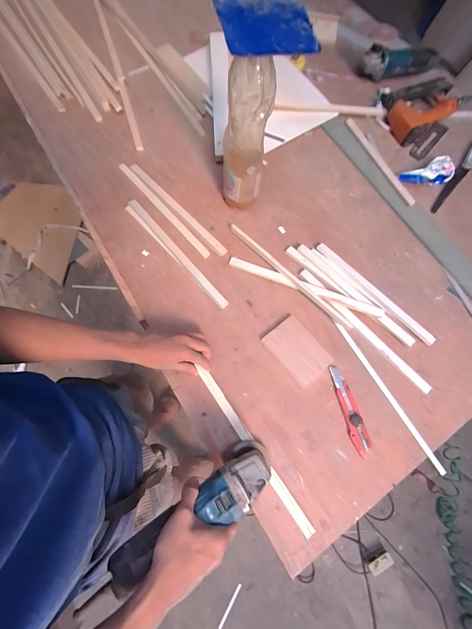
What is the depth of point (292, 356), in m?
0.551
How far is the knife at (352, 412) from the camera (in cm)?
51.1
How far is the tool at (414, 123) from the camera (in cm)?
75.6
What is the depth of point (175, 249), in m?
0.622
